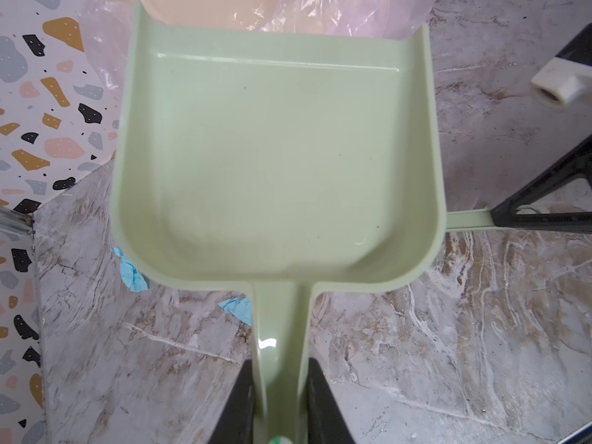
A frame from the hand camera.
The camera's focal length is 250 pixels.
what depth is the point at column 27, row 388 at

38.9 cm

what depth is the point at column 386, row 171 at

11.8 cm

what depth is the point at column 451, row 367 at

29.2 cm

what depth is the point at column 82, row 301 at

40.8 cm

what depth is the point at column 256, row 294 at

8.2 cm

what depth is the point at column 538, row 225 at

21.2 cm

